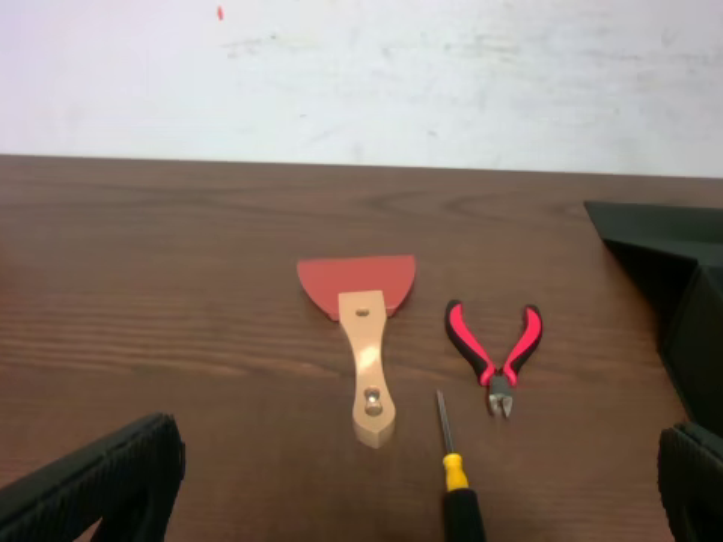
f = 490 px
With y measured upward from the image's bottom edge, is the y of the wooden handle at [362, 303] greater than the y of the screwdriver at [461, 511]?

Yes

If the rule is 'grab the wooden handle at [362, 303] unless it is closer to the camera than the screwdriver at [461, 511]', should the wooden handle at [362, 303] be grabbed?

Yes

